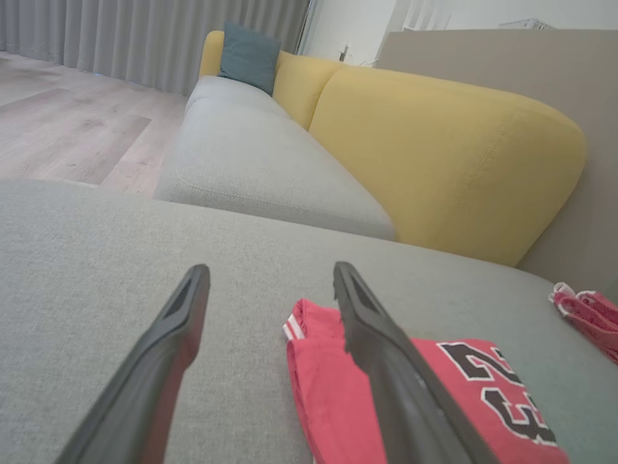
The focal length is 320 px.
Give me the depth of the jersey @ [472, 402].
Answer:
Around 23.6 centimetres.
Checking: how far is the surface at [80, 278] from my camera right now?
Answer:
Around 25.0 centimetres.
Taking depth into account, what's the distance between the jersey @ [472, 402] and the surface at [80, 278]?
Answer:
Around 33.1 centimetres.
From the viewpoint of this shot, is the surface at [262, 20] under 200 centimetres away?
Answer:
Nope.
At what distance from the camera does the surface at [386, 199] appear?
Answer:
Around 93.3 centimetres.
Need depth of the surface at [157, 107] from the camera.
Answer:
Around 247.2 centimetres.
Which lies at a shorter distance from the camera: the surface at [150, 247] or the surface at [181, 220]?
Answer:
The surface at [150, 247].
